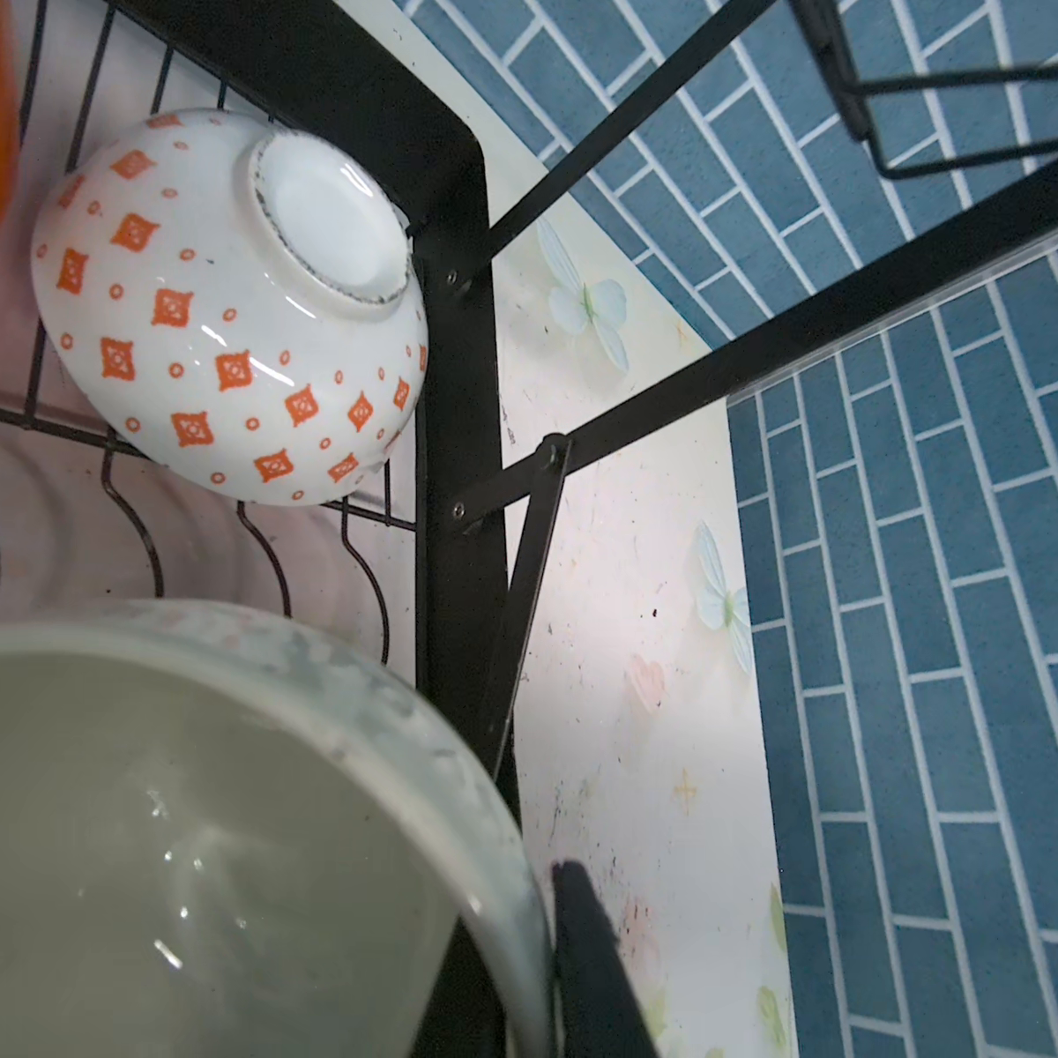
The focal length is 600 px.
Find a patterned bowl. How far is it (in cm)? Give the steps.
Pixel: (222, 270)
Edges: (116, 429), (368, 176)
Size in the image = √((368 - 116)² + (429 - 176)²) = 357 px
Physical size ≈ 9.8 cm
Distance = focal length · physical size / size in the image = 600 · 9.8 / 357 = 16.5 cm
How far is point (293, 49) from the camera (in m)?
0.217
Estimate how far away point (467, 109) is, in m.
0.382
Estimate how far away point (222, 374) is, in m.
0.154
